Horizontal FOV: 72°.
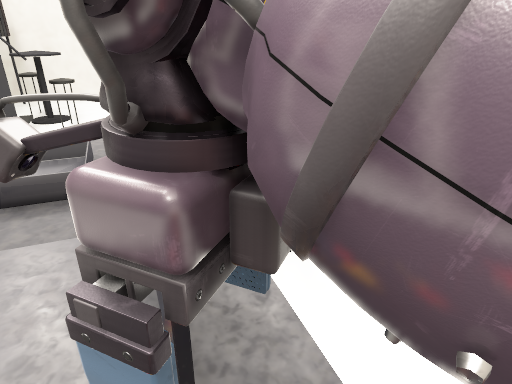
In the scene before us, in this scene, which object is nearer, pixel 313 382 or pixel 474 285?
pixel 474 285

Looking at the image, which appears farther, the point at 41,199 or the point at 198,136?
the point at 41,199

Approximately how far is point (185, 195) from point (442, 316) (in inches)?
3.11

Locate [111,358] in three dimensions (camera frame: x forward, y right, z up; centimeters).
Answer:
(13.4, -5.5, -6.3)

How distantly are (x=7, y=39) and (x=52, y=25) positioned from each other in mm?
945

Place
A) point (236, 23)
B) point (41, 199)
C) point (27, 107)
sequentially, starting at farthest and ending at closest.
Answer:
1. point (27, 107)
2. point (41, 199)
3. point (236, 23)

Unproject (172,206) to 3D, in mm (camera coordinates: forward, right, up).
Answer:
(111, -26, -5)

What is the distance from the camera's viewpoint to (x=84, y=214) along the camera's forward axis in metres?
0.128

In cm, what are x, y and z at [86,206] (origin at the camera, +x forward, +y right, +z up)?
(12.6, -6.0, -0.5)

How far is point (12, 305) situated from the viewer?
0.707 meters

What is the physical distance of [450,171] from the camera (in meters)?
0.050

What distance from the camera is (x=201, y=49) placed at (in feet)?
0.344

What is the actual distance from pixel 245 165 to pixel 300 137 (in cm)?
8.4

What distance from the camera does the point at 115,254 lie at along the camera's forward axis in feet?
0.428

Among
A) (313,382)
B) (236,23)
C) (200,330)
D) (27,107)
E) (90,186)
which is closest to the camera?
(236,23)

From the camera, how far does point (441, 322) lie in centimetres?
6.3

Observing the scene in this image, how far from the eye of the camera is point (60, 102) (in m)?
7.560

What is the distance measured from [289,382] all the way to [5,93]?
5.018 metres

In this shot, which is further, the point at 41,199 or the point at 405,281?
the point at 41,199

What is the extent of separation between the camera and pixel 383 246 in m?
0.063

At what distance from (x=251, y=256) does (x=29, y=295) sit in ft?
2.543

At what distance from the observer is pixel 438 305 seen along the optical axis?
61 mm
